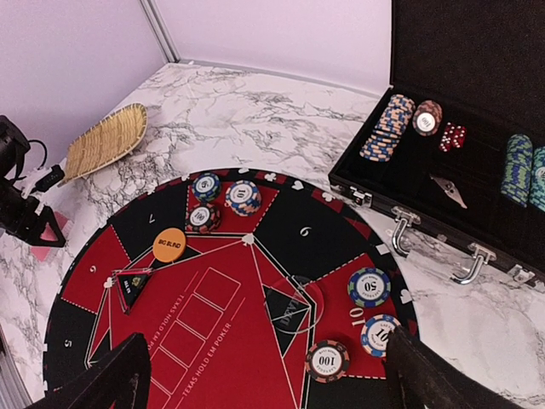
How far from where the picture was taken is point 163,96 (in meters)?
0.603

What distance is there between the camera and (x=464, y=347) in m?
0.220

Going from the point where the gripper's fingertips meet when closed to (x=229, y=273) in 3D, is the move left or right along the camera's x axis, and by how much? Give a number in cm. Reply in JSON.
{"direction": "left", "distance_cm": 4.2}

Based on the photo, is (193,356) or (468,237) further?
(193,356)

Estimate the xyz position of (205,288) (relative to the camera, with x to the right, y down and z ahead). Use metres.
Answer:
(-0.068, 0.098, 0.321)

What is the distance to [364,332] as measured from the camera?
0.241 meters

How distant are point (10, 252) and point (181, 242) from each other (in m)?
0.438

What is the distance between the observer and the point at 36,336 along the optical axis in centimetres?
32.5

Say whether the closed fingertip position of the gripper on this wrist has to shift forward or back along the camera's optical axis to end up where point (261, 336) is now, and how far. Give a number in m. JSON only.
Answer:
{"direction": "forward", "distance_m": 0.183}

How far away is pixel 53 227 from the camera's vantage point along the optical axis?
0.397m

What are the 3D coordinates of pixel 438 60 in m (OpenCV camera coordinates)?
(0.232, -0.191, 0.317)

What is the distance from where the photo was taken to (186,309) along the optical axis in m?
0.309

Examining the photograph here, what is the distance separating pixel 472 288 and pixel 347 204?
6.99 inches

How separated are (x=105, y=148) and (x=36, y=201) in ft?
0.677

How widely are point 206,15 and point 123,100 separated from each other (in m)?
0.294

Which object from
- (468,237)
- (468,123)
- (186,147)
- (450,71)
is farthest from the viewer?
(186,147)

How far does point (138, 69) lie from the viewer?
68.3 centimetres

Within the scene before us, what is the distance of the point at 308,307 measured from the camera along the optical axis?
0.923 ft

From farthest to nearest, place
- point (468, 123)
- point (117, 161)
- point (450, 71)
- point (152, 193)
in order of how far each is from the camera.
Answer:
point (117, 161), point (152, 193), point (468, 123), point (450, 71)

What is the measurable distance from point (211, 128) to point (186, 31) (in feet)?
1.138

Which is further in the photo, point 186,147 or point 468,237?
point 186,147

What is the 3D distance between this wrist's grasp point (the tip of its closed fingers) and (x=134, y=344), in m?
0.046

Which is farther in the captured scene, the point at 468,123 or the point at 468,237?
the point at 468,123

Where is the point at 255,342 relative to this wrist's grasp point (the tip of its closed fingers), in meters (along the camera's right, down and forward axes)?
(-0.011, 0.089, 0.181)

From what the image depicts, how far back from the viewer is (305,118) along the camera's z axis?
0.450m

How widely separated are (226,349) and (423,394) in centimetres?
24.6

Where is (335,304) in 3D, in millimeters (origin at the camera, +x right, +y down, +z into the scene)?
(71, 103, 279)
